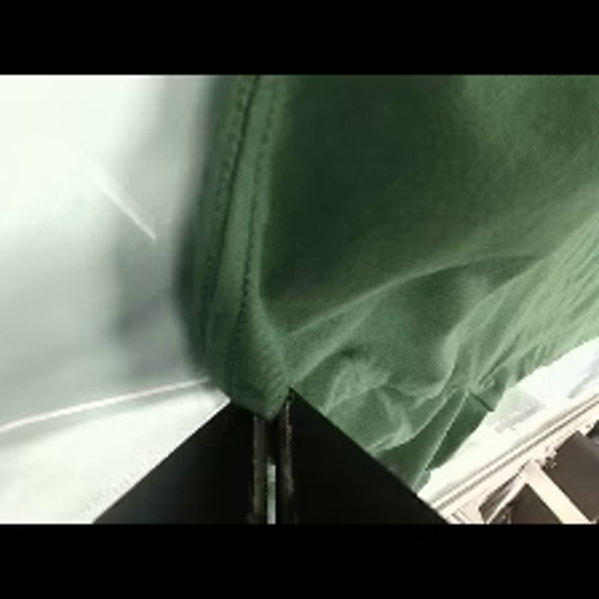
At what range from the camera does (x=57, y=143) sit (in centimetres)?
9.5

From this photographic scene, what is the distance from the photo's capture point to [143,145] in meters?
0.104

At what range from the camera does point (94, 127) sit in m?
0.097

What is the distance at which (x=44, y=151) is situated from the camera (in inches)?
3.73

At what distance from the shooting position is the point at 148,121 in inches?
4.02

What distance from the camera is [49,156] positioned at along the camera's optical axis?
96mm

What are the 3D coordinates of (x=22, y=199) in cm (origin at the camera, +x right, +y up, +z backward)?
(-3.9, 1.7, -9.7)

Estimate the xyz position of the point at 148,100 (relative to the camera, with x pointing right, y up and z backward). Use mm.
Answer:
(-20, 33, -100)

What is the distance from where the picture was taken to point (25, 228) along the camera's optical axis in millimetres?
101

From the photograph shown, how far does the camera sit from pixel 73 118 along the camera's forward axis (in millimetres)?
94

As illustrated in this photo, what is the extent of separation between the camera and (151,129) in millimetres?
103
